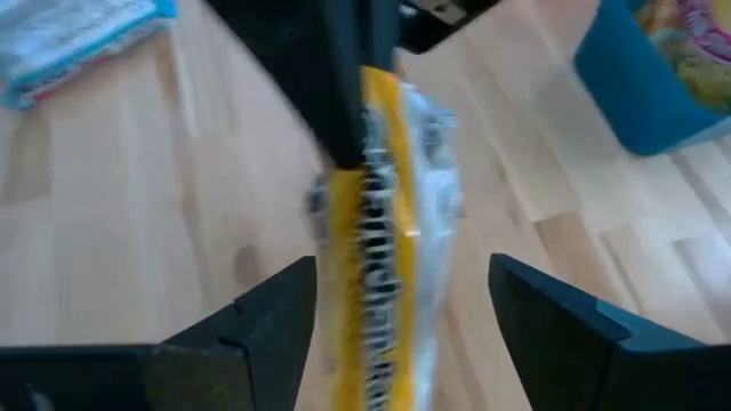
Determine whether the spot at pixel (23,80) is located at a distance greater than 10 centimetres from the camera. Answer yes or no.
yes
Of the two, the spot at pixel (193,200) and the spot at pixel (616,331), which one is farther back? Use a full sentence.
Between the spot at pixel (193,200) and the spot at pixel (616,331), the object deeper in the scene is the spot at pixel (193,200).
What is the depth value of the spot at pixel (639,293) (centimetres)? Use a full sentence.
The estimated depth of the spot at pixel (639,293) from the camera is 25.0 centimetres.
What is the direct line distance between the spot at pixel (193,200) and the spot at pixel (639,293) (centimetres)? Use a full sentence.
The estimated distance from the spot at pixel (639,293) to the spot at pixel (193,200) is 31.3 centimetres.
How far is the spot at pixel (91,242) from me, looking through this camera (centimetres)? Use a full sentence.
The distance between the lens and the spot at pixel (91,242) is 24.1 centimetres.
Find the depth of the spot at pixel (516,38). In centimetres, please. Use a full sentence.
The photo places the spot at pixel (516,38) at a depth of 32.7 centimetres.
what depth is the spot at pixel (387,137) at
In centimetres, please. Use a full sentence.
In camera coordinates, the spot at pixel (387,137) has a depth of 9.7 centimetres.
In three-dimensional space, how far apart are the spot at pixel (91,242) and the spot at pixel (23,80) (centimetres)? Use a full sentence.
The direct distance between the spot at pixel (91,242) and the spot at pixel (23,80) works out to 12.9 centimetres.
